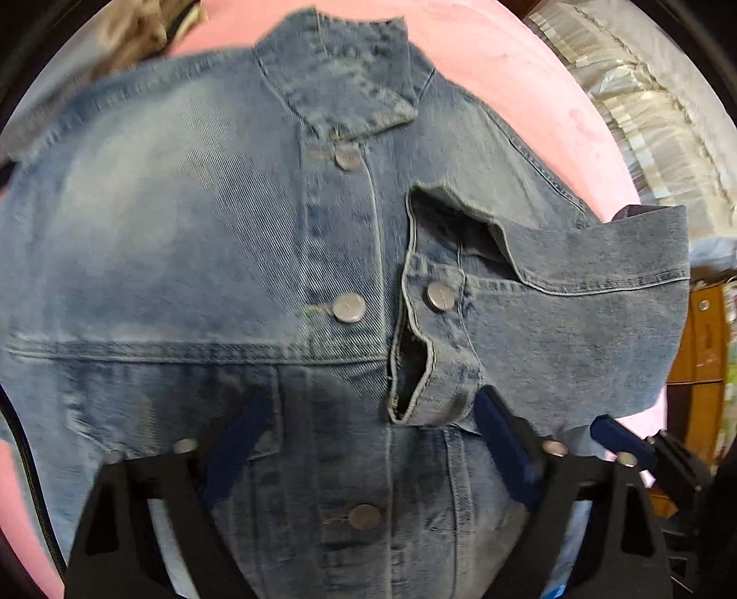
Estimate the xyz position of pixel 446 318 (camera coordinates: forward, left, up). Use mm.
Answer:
(150, -42, -3)

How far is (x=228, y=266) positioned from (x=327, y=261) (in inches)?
1.98

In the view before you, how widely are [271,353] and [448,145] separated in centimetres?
18.1

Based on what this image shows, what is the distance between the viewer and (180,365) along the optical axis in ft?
0.364

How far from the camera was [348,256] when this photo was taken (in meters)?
0.145

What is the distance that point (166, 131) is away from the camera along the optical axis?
0.118m

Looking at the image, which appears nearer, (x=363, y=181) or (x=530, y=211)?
(x=363, y=181)

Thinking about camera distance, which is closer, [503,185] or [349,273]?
[349,273]

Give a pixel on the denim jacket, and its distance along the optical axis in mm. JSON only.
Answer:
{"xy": [184, 257], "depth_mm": 117}

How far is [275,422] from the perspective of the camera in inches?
4.81

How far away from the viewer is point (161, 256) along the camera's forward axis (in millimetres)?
113

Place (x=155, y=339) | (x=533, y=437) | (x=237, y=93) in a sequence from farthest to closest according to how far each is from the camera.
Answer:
(x=237, y=93)
(x=155, y=339)
(x=533, y=437)

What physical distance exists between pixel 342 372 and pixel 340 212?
84mm

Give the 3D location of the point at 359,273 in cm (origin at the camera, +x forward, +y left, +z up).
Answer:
(14.5, 0.4, 2.0)

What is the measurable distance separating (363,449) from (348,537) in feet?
0.180

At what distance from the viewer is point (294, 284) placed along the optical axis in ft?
0.441

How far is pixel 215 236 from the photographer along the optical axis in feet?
0.407

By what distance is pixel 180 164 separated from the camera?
0.395 feet
